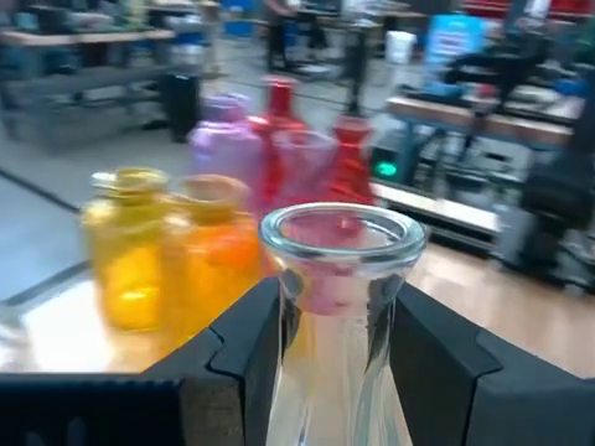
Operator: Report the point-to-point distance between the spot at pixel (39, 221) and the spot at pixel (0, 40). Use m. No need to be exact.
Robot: 1.4 meters
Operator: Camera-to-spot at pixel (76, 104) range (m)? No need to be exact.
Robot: 3.5 meters
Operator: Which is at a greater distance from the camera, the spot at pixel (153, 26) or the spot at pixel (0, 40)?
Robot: the spot at pixel (153, 26)
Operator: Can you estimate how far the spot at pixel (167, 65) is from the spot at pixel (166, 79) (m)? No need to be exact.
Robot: 0.4 meters
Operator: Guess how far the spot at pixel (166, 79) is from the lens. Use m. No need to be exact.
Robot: 3.2 meters
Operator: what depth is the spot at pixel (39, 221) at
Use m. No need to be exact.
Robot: 2.2 meters
